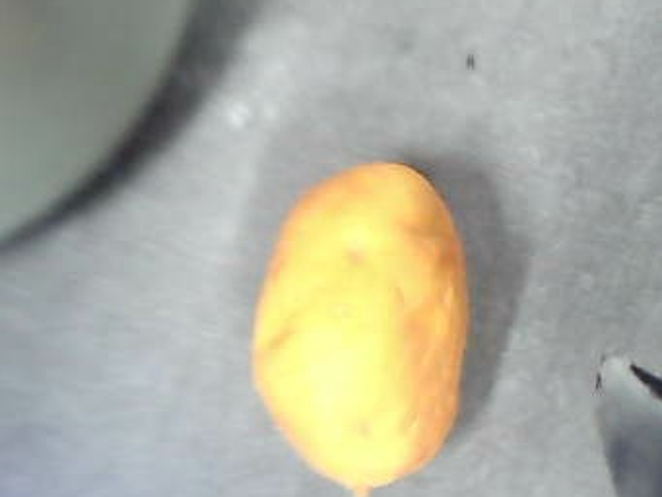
Locate a potato with one point. Write "none" for anything that's not in the picture.
x=362, y=323

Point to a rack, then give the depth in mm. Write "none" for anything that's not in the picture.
none

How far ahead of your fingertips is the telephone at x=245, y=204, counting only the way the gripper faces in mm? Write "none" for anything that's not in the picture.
none

